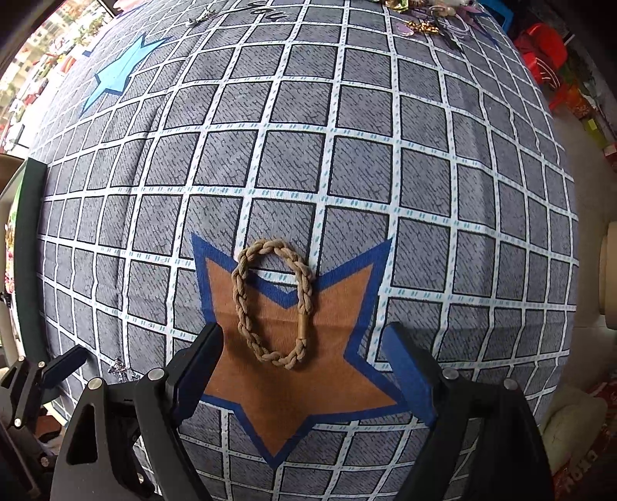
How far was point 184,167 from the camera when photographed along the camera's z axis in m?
0.10

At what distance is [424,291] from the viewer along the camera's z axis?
0.320 ft

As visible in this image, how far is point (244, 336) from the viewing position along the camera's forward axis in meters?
0.10

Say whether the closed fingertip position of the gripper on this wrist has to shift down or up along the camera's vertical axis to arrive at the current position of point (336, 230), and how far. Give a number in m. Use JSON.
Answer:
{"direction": "up", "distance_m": 0.050}

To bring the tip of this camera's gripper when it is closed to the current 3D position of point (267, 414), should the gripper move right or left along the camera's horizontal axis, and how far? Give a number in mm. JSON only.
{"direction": "left", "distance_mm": 18}

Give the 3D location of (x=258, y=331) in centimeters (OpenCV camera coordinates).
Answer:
(-1.9, 3.1, 10.2)

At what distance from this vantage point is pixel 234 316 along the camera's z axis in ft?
0.34

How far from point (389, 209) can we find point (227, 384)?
0.372 ft

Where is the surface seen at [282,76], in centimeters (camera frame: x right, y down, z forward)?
(-1.1, -10.4, 10.3)

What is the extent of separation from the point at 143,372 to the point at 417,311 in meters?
0.15

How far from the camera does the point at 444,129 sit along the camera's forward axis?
0.10 m

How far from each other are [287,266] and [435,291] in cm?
6.9

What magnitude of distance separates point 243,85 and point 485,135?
0.15 m

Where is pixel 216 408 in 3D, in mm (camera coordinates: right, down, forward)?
(-46, 77, 103)

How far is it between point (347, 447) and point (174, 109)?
0.22 metres

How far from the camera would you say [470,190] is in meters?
0.10

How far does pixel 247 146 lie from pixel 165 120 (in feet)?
0.21

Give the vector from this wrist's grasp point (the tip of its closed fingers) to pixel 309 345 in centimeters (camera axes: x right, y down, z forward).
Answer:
(0.2, 0.0, -2.9)

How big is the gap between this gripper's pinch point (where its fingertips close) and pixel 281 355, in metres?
0.03

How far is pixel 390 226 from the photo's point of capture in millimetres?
99

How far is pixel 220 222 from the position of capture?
4.07 inches

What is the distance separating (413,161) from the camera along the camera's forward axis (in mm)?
98
